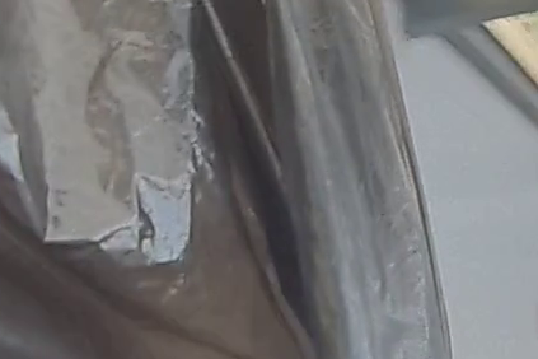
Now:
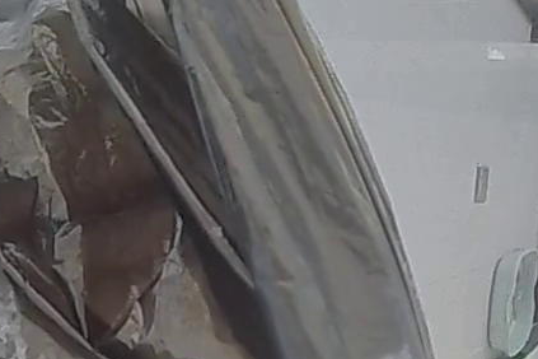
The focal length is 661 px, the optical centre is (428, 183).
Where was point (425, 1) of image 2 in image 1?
[473, 158]
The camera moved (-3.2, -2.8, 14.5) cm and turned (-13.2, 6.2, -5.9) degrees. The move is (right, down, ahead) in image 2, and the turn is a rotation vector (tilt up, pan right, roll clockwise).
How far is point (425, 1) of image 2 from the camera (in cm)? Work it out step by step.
In image 1: (473, 158)
Lens distortion: small
Without the rotation = (473, 158) rotated by (13.2, -6.2, 5.9) degrees = (412, 3)
Shift in x = 412 - 425 = -13 px
Pixels from centre = 412 - 428 = -16 px
Depth = (focal length * move right - pixels from centre * move ahead) / shift = (661 * (-3.2) - (-16) * 14.5) / (-13) = (-2115.2 - (-232)) / (-13) = -1883.2 / (-13) = 144.9 cm
